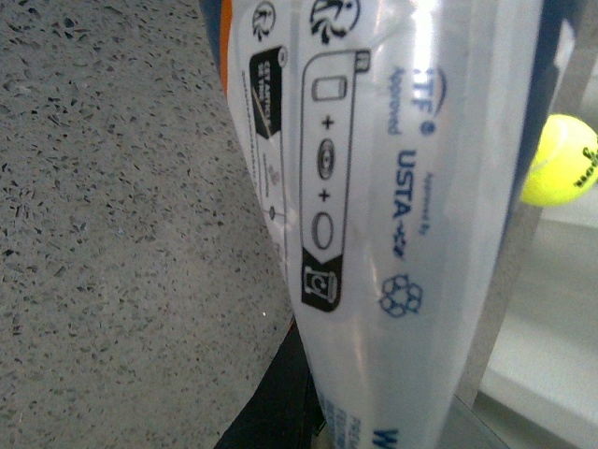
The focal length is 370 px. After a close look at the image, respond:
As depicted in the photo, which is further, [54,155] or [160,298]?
[160,298]

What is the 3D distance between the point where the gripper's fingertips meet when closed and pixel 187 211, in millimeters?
87

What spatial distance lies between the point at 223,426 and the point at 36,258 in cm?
12.6

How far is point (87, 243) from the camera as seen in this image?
0.460 feet

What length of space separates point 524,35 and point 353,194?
0.103 ft

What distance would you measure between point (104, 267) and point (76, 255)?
11 millimetres

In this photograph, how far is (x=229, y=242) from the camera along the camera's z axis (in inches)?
6.89

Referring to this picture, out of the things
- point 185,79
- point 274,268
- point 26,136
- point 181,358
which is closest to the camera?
point 26,136

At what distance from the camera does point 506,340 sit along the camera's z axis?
39.6 centimetres

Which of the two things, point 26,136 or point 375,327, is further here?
point 26,136

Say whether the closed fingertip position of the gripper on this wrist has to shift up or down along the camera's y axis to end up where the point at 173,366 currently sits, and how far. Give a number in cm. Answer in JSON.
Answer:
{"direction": "down", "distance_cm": 4.1}

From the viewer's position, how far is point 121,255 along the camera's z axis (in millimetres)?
148

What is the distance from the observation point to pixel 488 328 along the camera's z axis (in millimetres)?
374

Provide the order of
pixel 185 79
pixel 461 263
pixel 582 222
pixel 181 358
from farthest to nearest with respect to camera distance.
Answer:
1. pixel 582 222
2. pixel 181 358
3. pixel 185 79
4. pixel 461 263

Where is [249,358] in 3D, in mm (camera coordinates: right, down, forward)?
(-26, 69, 197)

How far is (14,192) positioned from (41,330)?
0.171 feet

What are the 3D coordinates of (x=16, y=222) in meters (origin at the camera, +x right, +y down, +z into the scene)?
(-0.097, -0.002, 0.126)

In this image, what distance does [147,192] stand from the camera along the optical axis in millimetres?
149

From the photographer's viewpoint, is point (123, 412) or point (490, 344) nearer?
point (123, 412)

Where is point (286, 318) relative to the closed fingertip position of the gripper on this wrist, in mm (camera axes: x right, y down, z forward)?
(-15, 27, 106)

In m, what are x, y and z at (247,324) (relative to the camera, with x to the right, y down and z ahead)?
(-0.027, 0.049, 0.191)

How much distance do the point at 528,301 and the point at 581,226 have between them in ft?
0.33

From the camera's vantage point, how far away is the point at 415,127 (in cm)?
4.9

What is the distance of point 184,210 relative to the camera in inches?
6.26

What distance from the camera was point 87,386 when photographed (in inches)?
5.96

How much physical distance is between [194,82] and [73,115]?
46 mm

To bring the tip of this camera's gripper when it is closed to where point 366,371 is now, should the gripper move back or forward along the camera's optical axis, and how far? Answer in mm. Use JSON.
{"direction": "back", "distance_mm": 44}
